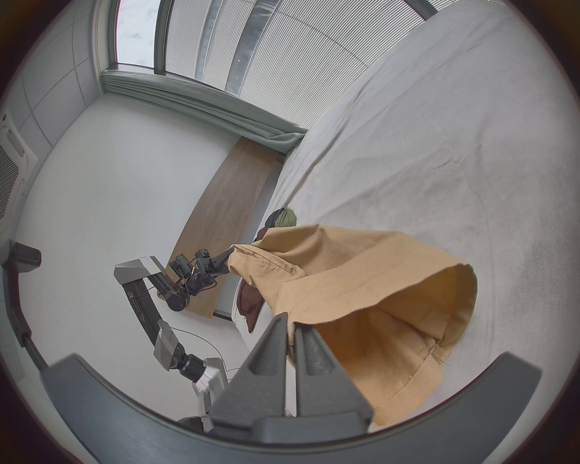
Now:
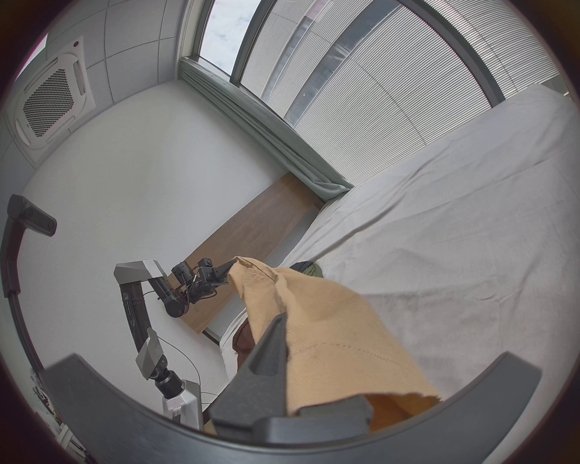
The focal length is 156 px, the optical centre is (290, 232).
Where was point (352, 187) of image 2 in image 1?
[306, 131]
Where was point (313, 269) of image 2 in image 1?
[284, 213]
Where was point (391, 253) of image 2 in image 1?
[346, 167]
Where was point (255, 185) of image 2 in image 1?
[213, 161]
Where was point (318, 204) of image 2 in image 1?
[280, 159]
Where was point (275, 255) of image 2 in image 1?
[253, 219]
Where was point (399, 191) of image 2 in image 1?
[346, 115]
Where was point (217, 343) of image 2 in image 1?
[229, 319]
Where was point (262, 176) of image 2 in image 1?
[217, 150]
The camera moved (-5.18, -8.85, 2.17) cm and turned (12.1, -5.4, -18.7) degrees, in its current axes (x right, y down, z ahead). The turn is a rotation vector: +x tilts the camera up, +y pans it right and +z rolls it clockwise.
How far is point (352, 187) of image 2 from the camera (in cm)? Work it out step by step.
Same point in image 1: (306, 131)
Lens distortion: too large to triangulate
Depth: about 124.7 cm
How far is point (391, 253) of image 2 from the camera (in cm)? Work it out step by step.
Same point in image 1: (346, 167)
Lens distortion: too large to triangulate
Depth: about 38.4 cm
